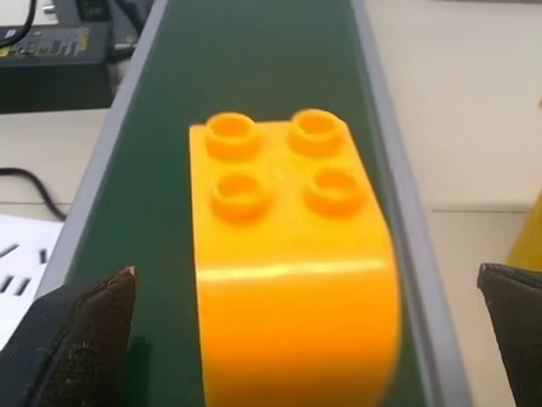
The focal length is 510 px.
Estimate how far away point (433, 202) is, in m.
0.24
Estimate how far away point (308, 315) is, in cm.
8.0
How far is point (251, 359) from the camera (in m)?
0.08
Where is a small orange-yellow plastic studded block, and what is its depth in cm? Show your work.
Location: (298, 295)
Edges: (197, 277), (393, 263)
Size in the image = sqrt((393 - 197)^2 + (277 - 263)^2) = 196 px
Actual size ≈ 3.1 cm
Distance = focal length * actual size / size in the image = 510 * 3.1 / 196 = 8.1 cm
